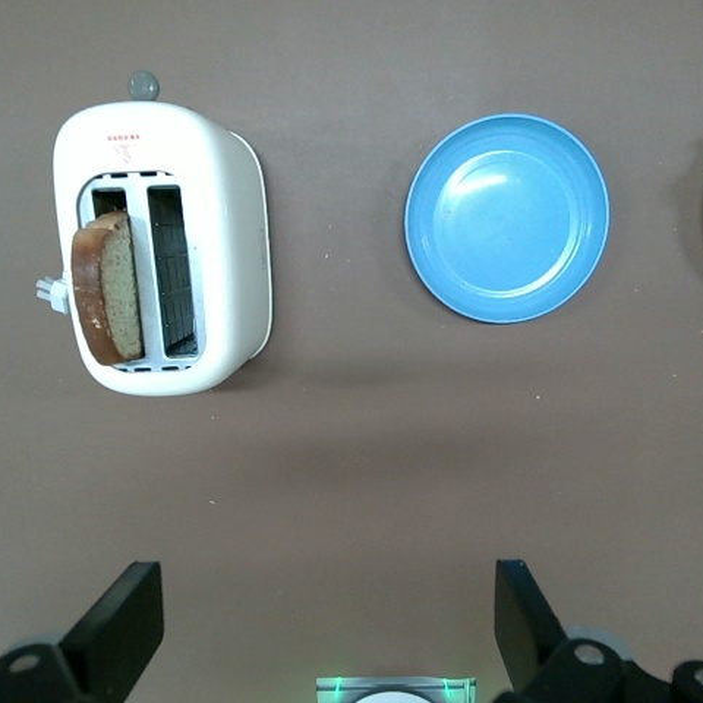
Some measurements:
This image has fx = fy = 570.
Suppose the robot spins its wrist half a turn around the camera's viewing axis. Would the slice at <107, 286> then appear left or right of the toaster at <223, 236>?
right

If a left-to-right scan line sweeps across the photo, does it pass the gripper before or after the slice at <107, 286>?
after

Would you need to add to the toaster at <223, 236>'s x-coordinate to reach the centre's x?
yes

